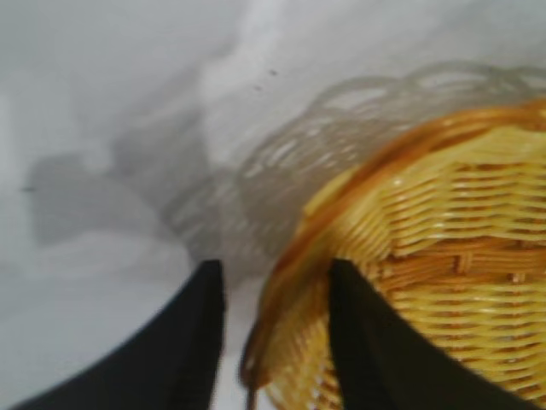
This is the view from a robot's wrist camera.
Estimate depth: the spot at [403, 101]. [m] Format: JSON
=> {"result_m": 0.146}
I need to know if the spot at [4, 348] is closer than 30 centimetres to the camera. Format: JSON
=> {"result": true}
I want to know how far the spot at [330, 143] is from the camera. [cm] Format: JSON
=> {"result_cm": 14.4}
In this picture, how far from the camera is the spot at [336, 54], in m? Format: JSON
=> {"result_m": 0.135}
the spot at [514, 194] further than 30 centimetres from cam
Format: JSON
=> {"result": false}
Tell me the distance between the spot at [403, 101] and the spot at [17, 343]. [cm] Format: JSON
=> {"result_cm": 14.6}
